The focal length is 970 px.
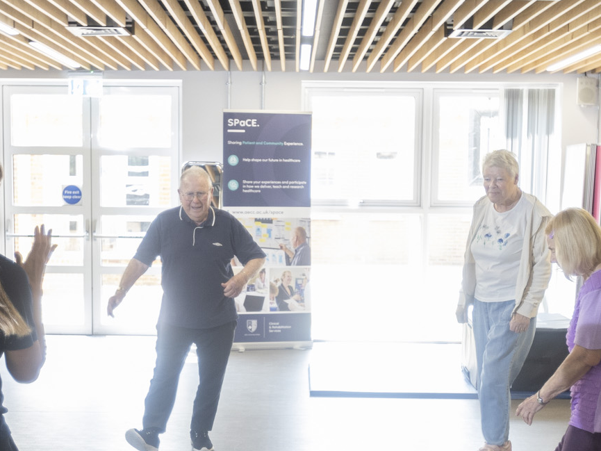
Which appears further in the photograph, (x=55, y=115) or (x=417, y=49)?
(x=55, y=115)

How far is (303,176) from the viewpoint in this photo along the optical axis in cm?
982

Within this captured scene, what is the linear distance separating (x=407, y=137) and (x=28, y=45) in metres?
4.28

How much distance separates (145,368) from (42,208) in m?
3.04

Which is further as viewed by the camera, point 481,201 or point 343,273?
point 343,273

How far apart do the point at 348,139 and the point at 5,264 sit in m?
8.86

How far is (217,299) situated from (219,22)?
2925 mm

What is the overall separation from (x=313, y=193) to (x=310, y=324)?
1.72 metres

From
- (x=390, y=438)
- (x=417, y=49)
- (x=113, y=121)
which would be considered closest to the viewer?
(x=390, y=438)

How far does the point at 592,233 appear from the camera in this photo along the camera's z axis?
357 cm

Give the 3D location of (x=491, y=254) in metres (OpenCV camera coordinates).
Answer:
(1.03, 0.16, 5.28)

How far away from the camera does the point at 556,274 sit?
11.0 meters

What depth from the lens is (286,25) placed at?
28.2 ft

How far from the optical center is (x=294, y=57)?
10186 mm

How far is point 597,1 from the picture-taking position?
643 cm

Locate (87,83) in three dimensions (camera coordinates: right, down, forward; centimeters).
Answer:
(-230, -152, 1057)

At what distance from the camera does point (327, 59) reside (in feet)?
30.5

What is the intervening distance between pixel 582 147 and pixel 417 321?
2604mm

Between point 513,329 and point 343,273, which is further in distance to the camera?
point 343,273

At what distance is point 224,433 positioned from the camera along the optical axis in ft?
20.2

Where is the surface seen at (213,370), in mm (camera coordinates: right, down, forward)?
(-496, 825, 5466)

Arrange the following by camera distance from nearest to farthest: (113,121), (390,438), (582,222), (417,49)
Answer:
(582,222)
(390,438)
(417,49)
(113,121)

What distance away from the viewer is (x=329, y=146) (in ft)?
36.8
